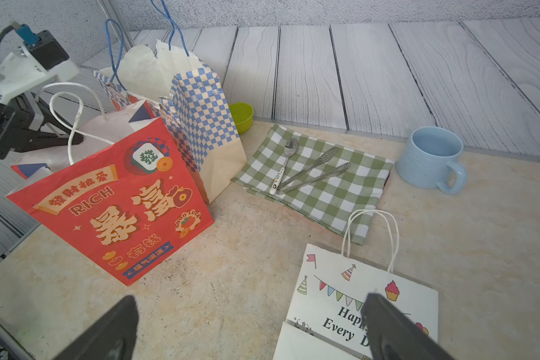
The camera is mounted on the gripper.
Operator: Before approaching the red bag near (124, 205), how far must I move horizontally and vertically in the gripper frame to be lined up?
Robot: The in-plane displacement from the gripper axis to the red bag near (124, 205) amounts to 0.204 meters to the left and 0.120 meters down.
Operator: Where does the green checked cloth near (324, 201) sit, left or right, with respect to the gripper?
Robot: From the hand's current position, the green checked cloth is to the right.
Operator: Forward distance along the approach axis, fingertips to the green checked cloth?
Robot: Depth-wise, along the approach, the green checked cloth lies in front of the fingers by 0.345 meters.
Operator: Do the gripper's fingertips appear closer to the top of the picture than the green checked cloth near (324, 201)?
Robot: No.
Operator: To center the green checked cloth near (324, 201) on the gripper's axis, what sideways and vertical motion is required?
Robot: To center the green checked cloth near (324, 201) on the tool axis, the gripper moves 0.147 meters to the right and 0.189 meters down.
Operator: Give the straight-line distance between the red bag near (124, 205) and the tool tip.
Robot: Distance from the fingertips to the red bag: 0.331 meters.
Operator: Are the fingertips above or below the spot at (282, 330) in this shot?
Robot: The fingertips appear above the spot at (282, 330) in the shot.
